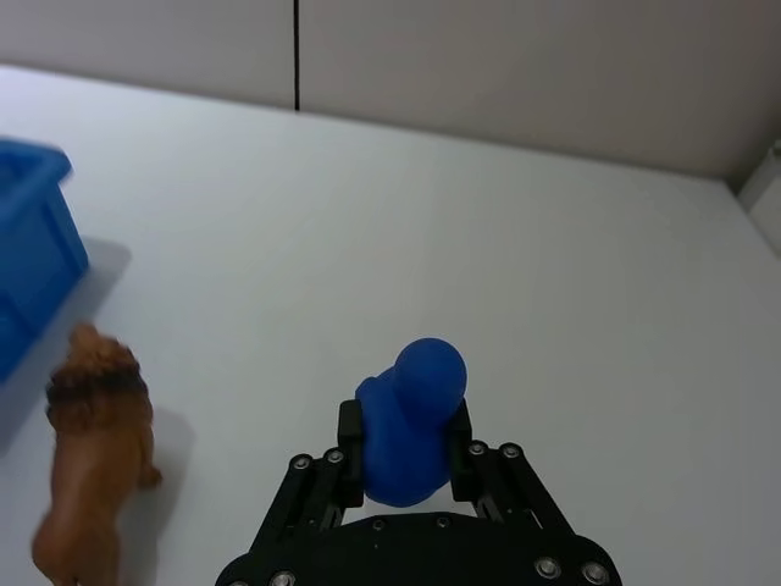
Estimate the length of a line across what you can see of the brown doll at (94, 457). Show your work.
Physical size ~ 3.4 cm
Endpoints: (55, 453), (152, 463)
Size in pixels = sqrt((152 - 55)**2 + (463 - 453)**2) = 98 px
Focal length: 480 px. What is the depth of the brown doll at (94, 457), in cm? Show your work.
Depth = focal length * physical size / size in pixels = 480 * 3.4 / 98 = 16.7 cm
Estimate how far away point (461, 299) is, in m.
0.311
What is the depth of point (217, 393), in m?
0.245
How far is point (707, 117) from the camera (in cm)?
43.0
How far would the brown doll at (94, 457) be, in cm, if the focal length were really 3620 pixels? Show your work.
Depth = focal length * physical size / size in pixels = 3620 * 3.4 / 98 = 125.6 cm
